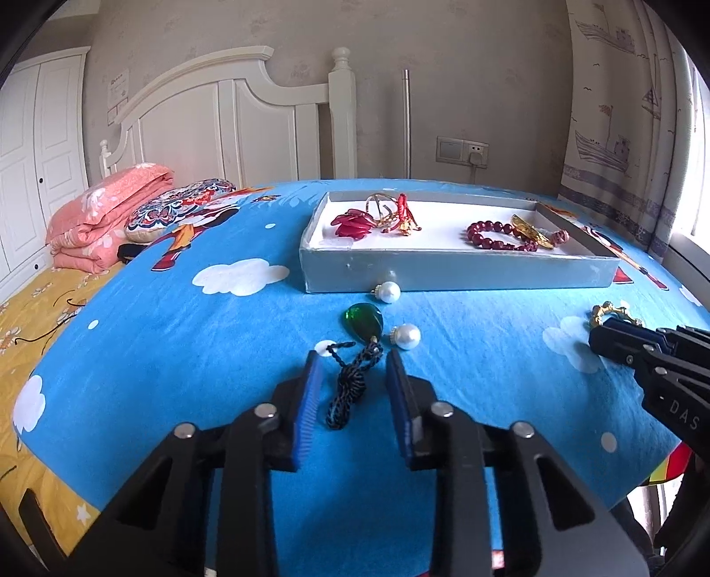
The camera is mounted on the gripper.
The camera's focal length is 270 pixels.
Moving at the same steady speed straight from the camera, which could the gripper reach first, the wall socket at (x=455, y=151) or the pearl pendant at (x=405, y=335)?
the pearl pendant
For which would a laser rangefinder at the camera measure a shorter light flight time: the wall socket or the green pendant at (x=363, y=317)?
the green pendant
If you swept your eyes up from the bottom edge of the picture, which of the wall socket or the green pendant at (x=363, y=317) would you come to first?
the green pendant
